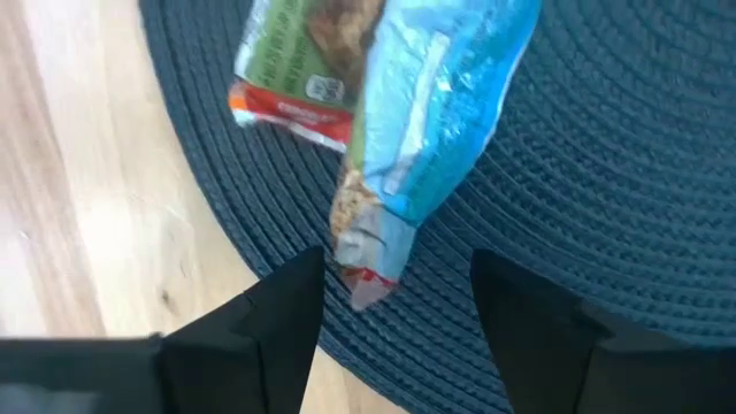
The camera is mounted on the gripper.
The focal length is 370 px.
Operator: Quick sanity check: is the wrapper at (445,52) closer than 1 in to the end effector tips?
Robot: no
